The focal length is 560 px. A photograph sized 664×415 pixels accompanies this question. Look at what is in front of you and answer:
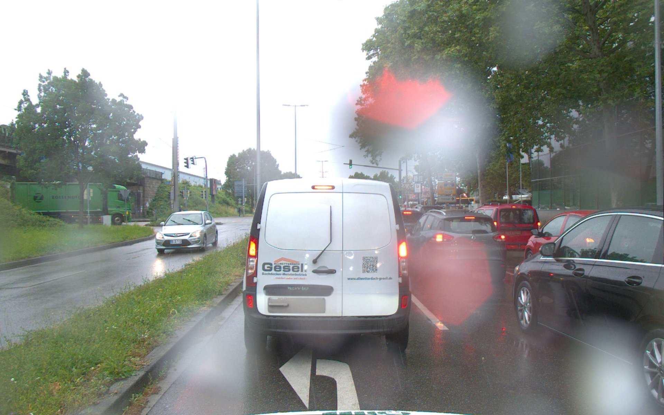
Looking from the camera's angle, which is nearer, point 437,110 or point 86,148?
point 86,148

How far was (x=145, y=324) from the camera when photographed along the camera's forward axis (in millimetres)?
6114

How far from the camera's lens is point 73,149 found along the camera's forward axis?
33458 mm

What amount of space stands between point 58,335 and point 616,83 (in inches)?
731

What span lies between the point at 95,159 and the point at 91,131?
58.4 inches

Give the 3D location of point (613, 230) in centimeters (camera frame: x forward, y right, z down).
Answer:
(532, 263, 23)

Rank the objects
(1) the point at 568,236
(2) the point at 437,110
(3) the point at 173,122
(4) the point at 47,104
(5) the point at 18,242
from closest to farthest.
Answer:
1. (1) the point at 568,236
2. (5) the point at 18,242
3. (4) the point at 47,104
4. (2) the point at 437,110
5. (3) the point at 173,122

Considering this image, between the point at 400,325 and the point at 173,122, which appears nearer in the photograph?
the point at 400,325

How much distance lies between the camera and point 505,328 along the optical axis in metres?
11.3

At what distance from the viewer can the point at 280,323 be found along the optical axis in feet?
17.7

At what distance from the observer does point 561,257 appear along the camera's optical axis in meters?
6.07

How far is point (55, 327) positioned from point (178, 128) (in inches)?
1893

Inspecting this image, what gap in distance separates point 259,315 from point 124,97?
29074mm

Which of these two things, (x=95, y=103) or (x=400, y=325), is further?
(x=95, y=103)

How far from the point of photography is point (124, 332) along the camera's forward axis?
555 centimetres

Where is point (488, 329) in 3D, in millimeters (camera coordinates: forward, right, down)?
(11230, 3034, 2394)

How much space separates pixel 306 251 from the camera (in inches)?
215

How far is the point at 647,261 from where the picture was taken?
4.60 meters

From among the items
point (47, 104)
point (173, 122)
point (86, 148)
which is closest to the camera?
point (47, 104)

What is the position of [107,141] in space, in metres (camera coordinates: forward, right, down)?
(31.65, -13.05, -3.40)

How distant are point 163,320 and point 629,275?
4.59 meters

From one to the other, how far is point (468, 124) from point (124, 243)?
805 inches

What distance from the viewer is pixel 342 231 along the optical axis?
5.48 m
